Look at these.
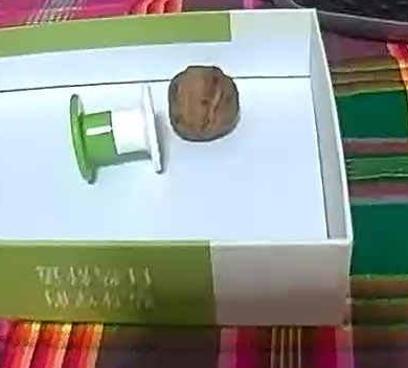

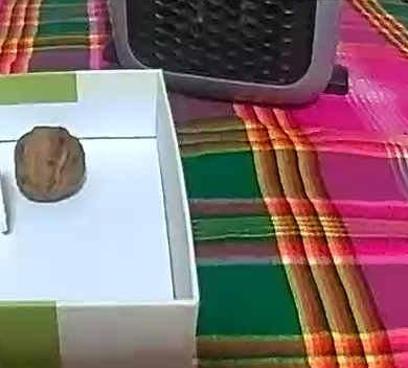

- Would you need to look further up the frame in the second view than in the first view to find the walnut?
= no
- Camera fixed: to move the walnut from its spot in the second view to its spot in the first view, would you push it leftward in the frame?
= no
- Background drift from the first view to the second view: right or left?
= left
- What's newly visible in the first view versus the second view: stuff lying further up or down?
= down
